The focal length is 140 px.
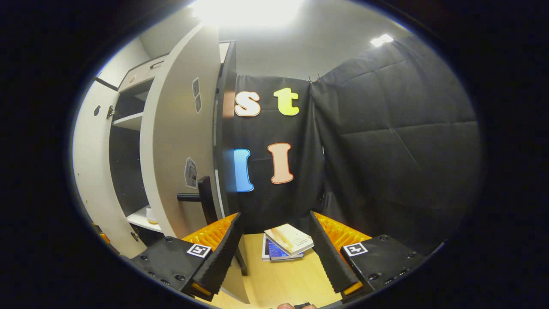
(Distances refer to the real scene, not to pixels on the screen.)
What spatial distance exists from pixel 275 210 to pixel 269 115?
0.231 metres

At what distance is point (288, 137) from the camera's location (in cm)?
28.9

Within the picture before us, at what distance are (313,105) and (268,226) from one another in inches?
13.62

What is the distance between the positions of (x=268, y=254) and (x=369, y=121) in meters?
0.301

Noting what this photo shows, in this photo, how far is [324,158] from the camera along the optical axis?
291 mm

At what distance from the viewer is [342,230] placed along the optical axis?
0.090 meters

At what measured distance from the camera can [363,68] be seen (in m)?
0.159

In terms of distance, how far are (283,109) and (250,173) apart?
17.2 cm

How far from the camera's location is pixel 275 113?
0.929 ft

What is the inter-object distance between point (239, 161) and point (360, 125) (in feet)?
0.742

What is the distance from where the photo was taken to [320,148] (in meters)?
0.297

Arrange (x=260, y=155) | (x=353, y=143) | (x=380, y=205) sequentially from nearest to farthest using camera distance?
(x=380, y=205) → (x=353, y=143) → (x=260, y=155)

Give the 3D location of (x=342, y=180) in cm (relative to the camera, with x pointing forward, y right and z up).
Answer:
(24.4, 13.3, -5.1)

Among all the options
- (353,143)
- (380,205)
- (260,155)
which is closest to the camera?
(380,205)

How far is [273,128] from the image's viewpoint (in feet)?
0.916

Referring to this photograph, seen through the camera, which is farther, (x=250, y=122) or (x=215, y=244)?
(x=250, y=122)

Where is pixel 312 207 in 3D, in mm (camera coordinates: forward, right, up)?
(292, 86, -130)

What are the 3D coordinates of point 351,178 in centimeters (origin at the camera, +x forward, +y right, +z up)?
(22.2, 14.0, -4.4)

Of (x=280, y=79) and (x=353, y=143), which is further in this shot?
(x=280, y=79)

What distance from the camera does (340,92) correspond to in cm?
22.3

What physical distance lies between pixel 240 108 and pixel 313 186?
24.5cm

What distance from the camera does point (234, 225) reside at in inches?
4.40
